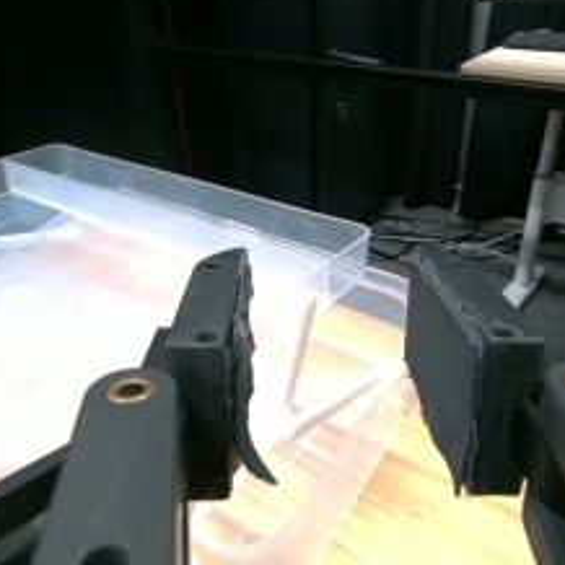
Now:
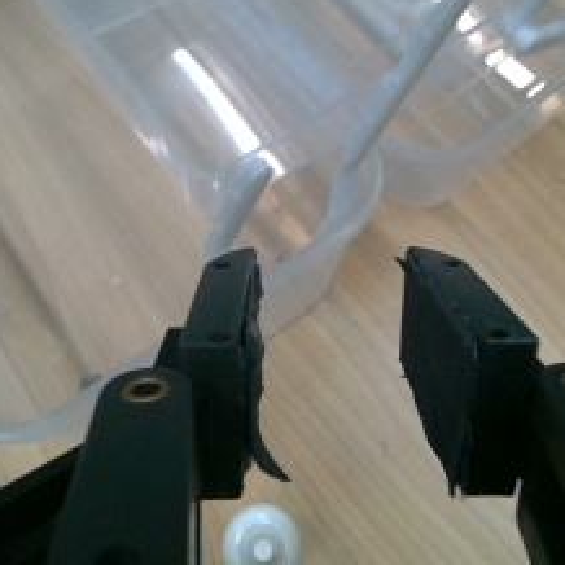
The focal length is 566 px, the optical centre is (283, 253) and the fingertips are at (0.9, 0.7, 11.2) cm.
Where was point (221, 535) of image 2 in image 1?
out of view
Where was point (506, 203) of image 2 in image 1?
[377, 557]
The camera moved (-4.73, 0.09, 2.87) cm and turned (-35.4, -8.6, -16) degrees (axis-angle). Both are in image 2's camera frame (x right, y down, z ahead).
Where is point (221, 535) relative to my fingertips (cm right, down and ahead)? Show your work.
Same point in image 1: out of view, so can't triangulate
Depth ~ 25.9 cm
Right of the camera = (x - centre x) * depth / focal length = (221 - 283) * 25.9 / 566 = -2.8 cm
Down from the camera = (y - centre y) * depth / focal length = (535 - 253) * 25.9 / 566 = 12.9 cm
Offset = (right, down, depth) - fingertips = (-2.8, 12.9, 25.9) - (0.9, 0.7, 11.2) = (-3.7, 12.2, 14.7) cm
Between the fingers? no
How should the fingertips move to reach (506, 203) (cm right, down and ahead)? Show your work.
Same point in image 1: (377, 557)
Lens distortion: small
Corrected for the turn = (377, 557) rotated by (35.4, 8.6, 16) degrees = (418, 212)
Parallax in x = 418 - 506 = -88 px
Pixels from centre = 418 - 283 = 135 px
Depth = (focal length * move right - pixels from centre * move ahead) / parallax = (566 * (-4.73) - 135 * 2.87) / (-88) = (-2677.18 - 387.45) / (-88) = -3064.63 / (-88) = 34.8 cm
Right of the camera = (x - centre x) * depth / focal length = (506 - 283) * 34.8 / 566 = 13.7 cm
Down from the camera = (y - centre y) * depth / focal length = (203 - 253) * 34.8 / 566 = -3.1 cm
Offset = (right, down, depth) - fingertips = (13.7, -3.1, 34.8) - (0.9, 0.7, 11.2) = (12.8, -3.8, 23.6) cm
Between the fingers? no
